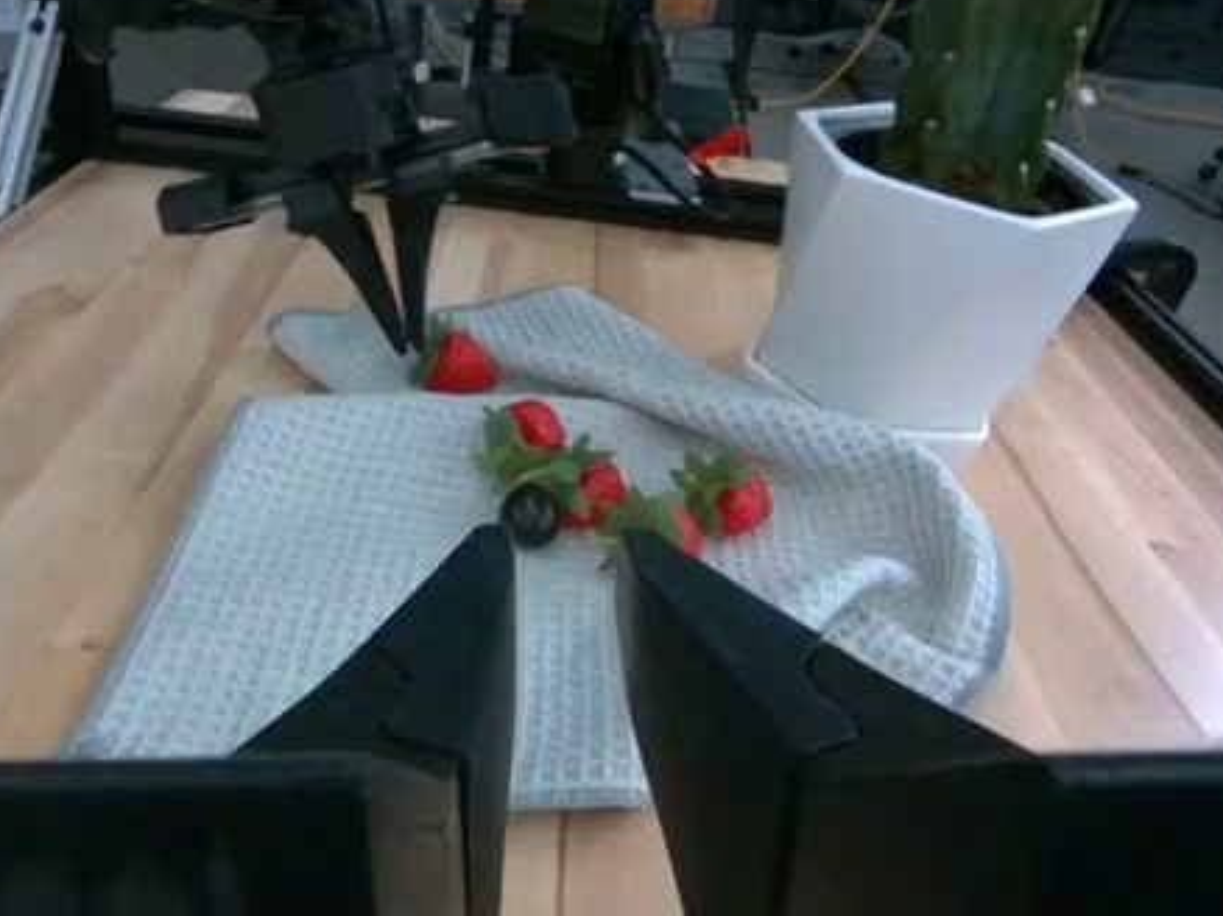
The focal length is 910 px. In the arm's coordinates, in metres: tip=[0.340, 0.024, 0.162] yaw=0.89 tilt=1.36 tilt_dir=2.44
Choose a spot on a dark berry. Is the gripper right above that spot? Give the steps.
Dark berry: at (529, 515)
Where the gripper would land: below the picture
Gap right in the picture ≈ 0.016 m
Gap up in the picture ≈ 0.197 m
Picture right, in the arm's axes = (cos(yaw), sin(yaw)) = (cos(0.89), sin(0.89)) = (0.629, 0.777)
Picture up, in the arm's axes = (-sin(yaw), cos(yaw)) = (-0.777, 0.629)
Move = gap right × picture right + gap up × picture up = 0.016 × (0.629, 0.777) + 0.197 × (-0.777, 0.629) = (-0.143, 0.136) m
Target = tip + move = (0.340, 0.024) + (-0.143, 0.136) = (0.197, 0.160) m
Length of the move = √((-0.143)² + 0.136²) = 0.197 m
Lined up (within 0.02 m)? 0.197 ≥ 0.02, so no
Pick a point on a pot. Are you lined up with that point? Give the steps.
Pot: at (920, 289)
Where the gripper would land: below the picture
Gap right in the picture ≈ 0.169 m
Gap up in the picture ≈ 0.257 m
Picture right, in the arm's axes = (cos(yaw), sin(yaw)) = (cos(0.89), sin(0.89)) = (0.629, 0.777)
Picture up, in the arm's axes = (-sin(yaw), cos(yaw)) = (-0.777, 0.629)
Move = gap right × picture right + gap up × picture up = 0.169 × (0.629, 0.777) + 0.257 × (-0.777, 0.629) = (-0.093, 0.293) m
Target = tip + move = (0.340, 0.024) + (-0.093, 0.293) = (0.247, 0.317) m
Length of the move = √((-0.093)² + 0.293²) = 0.307 m
Lined up (within 0.02 m)? 0.307 ≥ 0.02, so no
